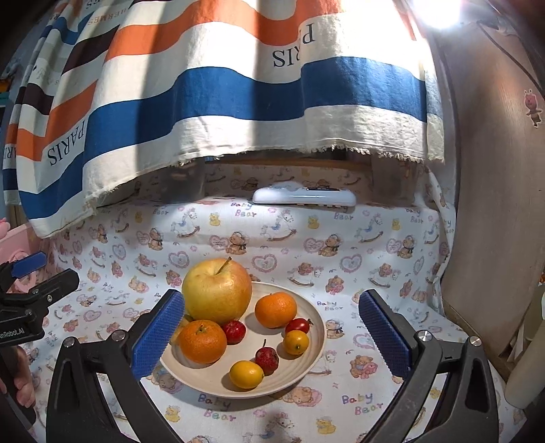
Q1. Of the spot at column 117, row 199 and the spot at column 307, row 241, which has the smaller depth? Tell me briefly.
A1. The spot at column 307, row 241.

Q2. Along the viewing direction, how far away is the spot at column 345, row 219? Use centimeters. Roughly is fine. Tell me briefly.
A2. Approximately 27 centimeters.

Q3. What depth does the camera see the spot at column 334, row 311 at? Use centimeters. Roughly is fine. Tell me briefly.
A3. I'd estimate 28 centimeters.

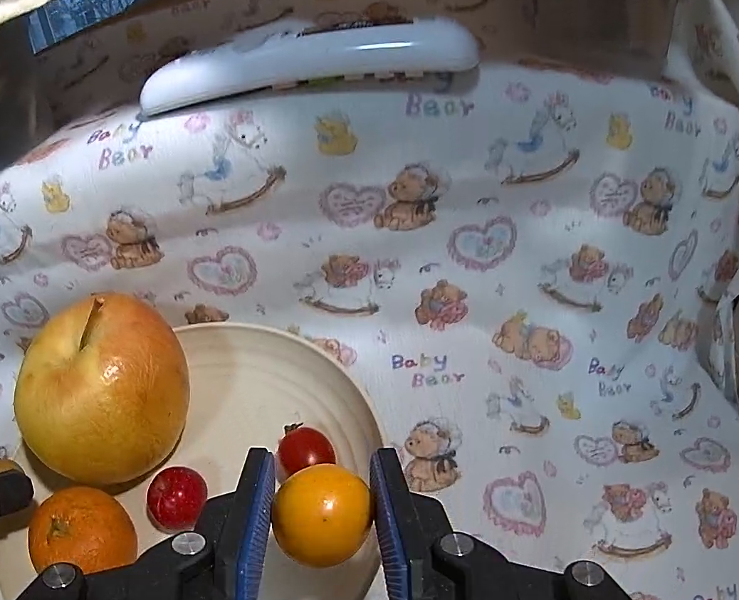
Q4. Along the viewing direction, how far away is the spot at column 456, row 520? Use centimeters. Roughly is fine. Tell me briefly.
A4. Approximately 16 centimeters.

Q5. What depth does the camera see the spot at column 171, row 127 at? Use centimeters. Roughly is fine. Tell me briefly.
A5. I'd estimate 16 centimeters.

